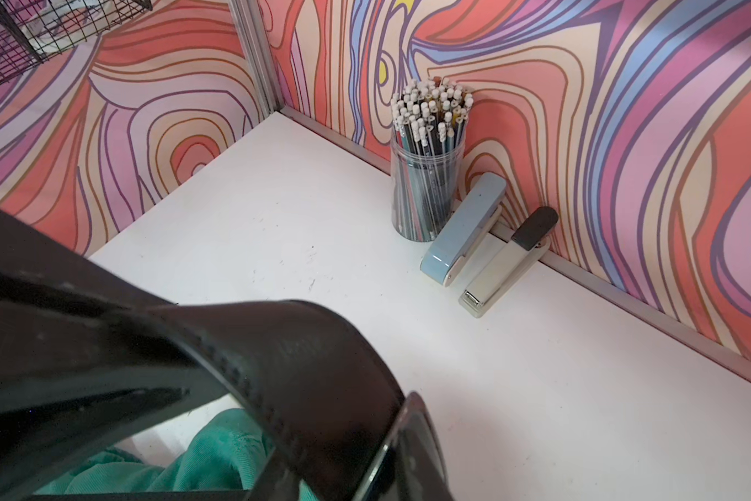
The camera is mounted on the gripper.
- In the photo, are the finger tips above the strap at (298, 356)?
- No
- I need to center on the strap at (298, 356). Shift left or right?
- Left
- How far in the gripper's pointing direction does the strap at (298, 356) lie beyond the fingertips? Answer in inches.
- About 0.3 inches
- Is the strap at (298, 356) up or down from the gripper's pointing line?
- Up
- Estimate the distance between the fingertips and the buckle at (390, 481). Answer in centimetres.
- About 2.4 centimetres
